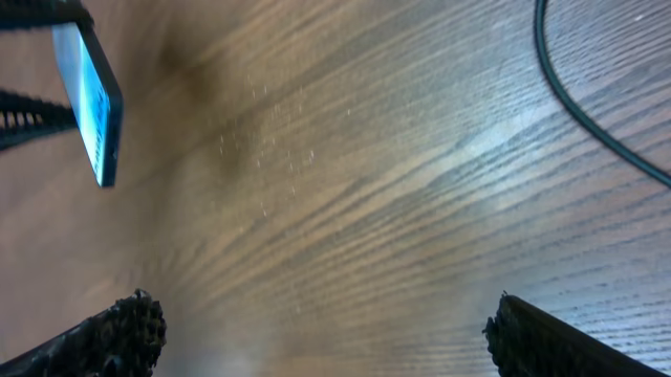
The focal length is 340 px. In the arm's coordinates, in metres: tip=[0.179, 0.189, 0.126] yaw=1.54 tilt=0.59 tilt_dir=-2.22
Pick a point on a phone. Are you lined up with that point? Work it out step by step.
Phone: pixel (91, 87)
Where the gripper would land: (439, 223)
Offset right in the picture ≈ -0.174 m
Offset up in the picture ≈ 0.081 m
Picture right, in the arm's axes = (cos(yaw), sin(yaw)) = (cos(1.54), sin(1.54)) = (0.031, 1.000)
Picture up, in the arm's axes = (-sin(yaw), cos(yaw)) = (-1.000, 0.031)
Move = offset right × picture right + offset up × picture up = -0.174 × (0.031, 1.000) + 0.081 × (-1.000, 0.031) = (-0.086, -0.171) m
New position = tip + move = (0.179, 0.189) + (-0.086, -0.171) = (0.093, 0.018) m
Length of the move = √((-0.086)² + (-0.171)²) = 0.191 m
Lined up (within 0.02 m)? 0.191 ≥ 0.02, so no
